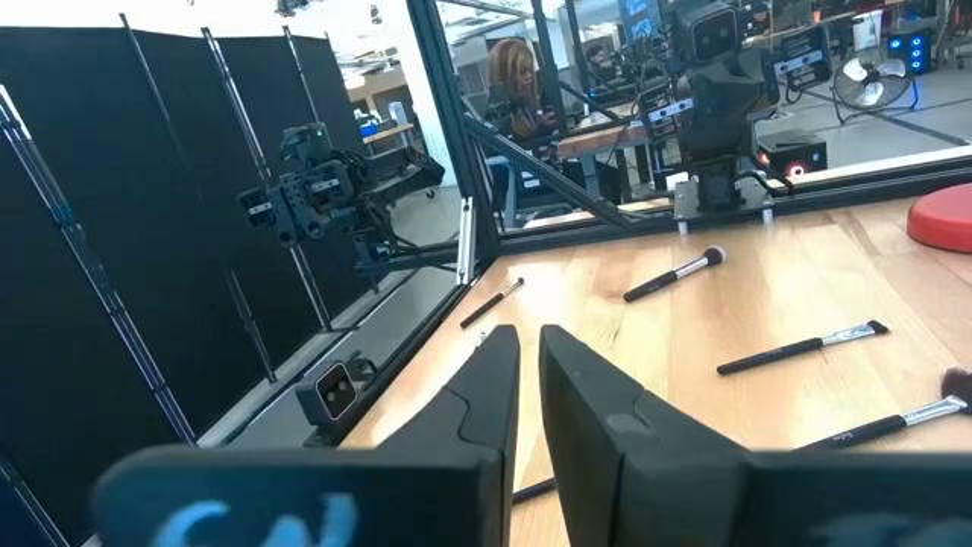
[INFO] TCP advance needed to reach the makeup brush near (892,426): 5.9 in
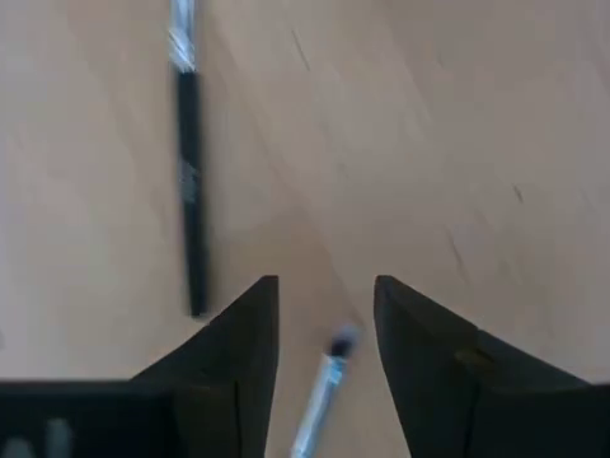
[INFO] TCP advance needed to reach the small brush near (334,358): 0.8 in
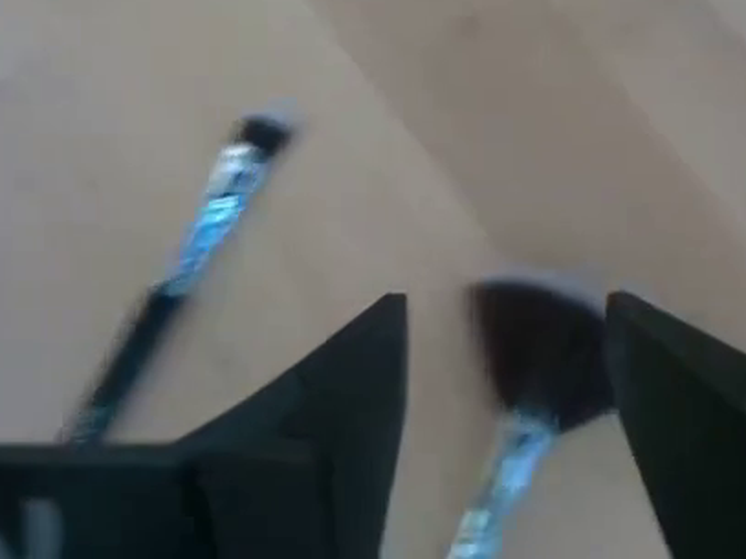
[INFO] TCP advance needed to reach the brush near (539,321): 1.7 in
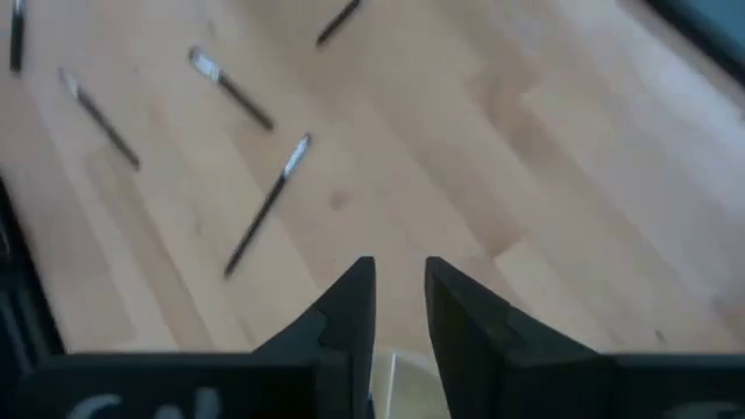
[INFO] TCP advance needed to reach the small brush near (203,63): 12.8 in
